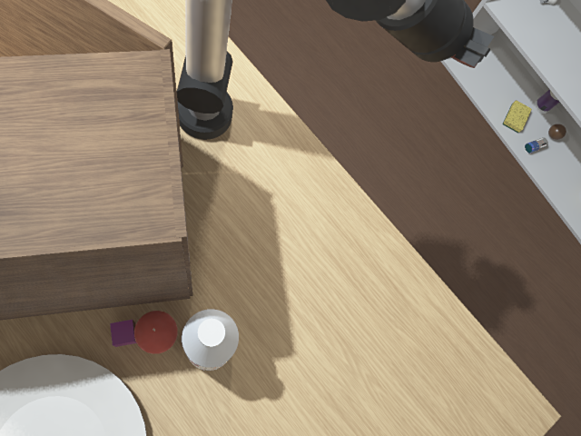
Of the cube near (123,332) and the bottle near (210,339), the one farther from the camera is the cube.
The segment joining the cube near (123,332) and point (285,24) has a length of 1273 mm.
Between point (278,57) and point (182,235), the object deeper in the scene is point (278,57).
